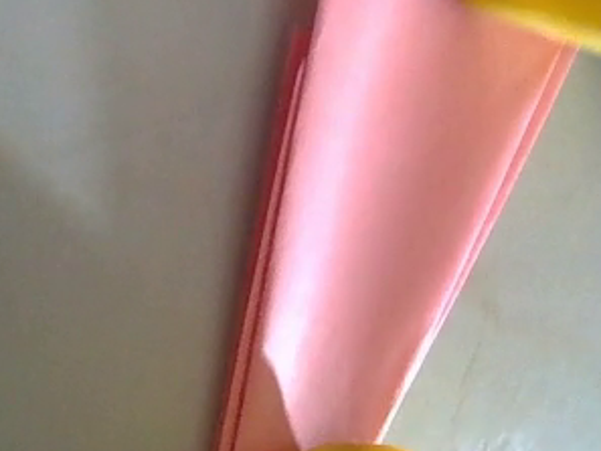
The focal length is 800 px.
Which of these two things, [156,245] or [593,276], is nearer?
[156,245]

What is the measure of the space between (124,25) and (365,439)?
2.23 inches

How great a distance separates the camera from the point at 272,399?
0.087m

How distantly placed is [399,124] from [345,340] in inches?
1.01

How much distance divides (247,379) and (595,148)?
6.6 centimetres

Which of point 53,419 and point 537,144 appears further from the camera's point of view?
point 537,144

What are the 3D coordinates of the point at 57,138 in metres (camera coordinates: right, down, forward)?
(-0.020, -0.007, 0.068)

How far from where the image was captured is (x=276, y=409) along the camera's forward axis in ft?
0.287

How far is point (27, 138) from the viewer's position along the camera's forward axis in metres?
0.066

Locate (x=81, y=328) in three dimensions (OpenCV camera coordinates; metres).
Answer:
(-0.019, 0.009, 0.073)

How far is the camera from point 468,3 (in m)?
0.092

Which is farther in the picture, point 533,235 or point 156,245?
point 533,235

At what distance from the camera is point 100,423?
0.248ft

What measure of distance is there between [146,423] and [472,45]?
57mm

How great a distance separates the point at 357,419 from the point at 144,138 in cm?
4.4

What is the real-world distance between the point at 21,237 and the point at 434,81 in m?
0.050

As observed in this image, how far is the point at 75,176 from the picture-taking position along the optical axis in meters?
0.069

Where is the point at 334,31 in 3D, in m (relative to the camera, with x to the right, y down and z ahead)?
(0.004, -0.020, 0.082)

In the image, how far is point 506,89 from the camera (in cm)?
10.1

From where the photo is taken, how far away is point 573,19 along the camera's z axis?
78 millimetres

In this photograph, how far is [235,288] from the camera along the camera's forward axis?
82 mm
